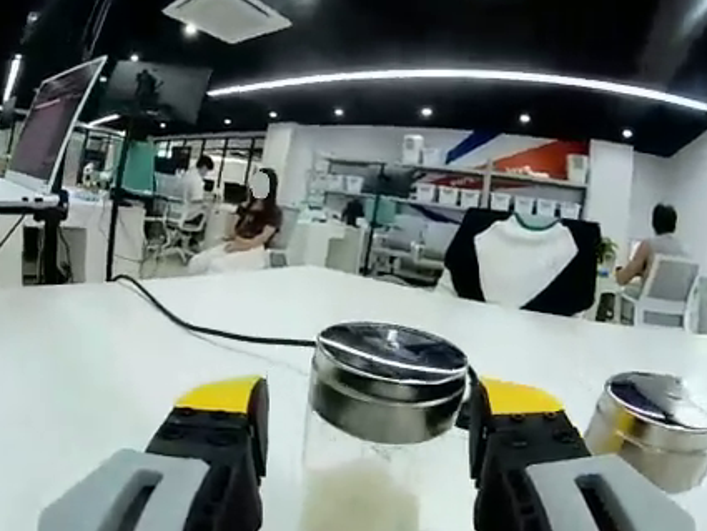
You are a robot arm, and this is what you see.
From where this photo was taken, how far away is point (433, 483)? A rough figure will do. 0.2 metres
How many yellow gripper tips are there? Two yellow tips.
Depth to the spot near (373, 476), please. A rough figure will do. 0.1 metres
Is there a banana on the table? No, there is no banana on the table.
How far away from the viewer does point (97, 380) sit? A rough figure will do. 0.2 metres
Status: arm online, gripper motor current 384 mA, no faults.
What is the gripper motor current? 384 mA
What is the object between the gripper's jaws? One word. Jar
